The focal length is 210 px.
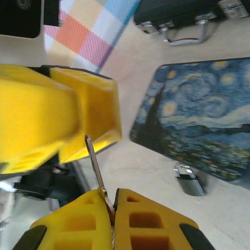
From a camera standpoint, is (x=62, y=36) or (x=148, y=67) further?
(x=62, y=36)

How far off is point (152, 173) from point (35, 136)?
1.011 ft

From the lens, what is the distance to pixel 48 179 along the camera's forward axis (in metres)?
0.461

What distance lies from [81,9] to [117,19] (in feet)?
0.426

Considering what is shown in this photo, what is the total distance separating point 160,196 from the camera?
32.7 cm

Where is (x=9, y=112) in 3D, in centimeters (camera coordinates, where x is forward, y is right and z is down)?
(6.8, -4.1, -0.4)

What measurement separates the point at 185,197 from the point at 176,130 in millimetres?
107

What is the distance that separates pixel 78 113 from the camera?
0.071 meters

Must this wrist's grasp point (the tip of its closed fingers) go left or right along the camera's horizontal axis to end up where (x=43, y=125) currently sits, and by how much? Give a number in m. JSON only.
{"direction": "left", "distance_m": 0.022}

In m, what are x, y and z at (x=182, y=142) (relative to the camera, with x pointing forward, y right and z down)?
(0.243, 0.066, 0.021)

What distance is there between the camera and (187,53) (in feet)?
1.321

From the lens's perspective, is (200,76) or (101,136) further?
(200,76)

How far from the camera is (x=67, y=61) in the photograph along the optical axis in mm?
690

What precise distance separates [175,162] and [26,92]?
0.295 meters

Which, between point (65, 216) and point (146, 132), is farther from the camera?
point (146, 132)

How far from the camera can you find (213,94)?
23.6cm

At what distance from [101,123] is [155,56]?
1.421ft

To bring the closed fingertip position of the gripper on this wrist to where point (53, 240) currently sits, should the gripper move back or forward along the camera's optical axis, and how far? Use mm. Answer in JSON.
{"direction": "back", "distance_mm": 37}

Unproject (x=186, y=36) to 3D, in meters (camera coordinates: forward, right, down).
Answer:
(0.422, 0.124, -0.179)

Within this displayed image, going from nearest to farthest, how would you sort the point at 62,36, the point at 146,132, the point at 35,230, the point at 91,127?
the point at 35,230
the point at 91,127
the point at 146,132
the point at 62,36

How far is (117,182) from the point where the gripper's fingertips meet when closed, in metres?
0.329

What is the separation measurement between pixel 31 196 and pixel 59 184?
0.069m

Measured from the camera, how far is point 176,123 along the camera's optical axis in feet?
0.852

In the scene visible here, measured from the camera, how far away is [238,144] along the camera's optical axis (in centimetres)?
19.7

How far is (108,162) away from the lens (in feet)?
1.502

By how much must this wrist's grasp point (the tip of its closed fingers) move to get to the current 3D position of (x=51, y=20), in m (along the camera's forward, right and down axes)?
(0.050, -0.046, -0.111)

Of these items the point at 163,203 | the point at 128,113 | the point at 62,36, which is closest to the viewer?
the point at 163,203
